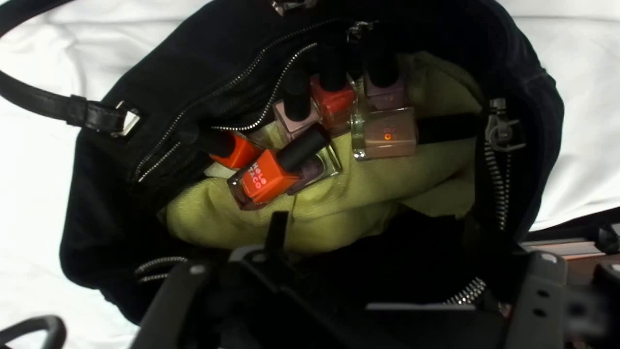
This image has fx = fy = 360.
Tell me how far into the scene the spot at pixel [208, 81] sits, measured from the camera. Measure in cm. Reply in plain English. The estimated depth of the spot at pixel [208, 81] from the camera is 20.6 cm.
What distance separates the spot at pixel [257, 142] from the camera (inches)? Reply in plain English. In camera coordinates, the spot at pixel [257, 142] has a depth of 9.9 in.
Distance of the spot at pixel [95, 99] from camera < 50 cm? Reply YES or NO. YES
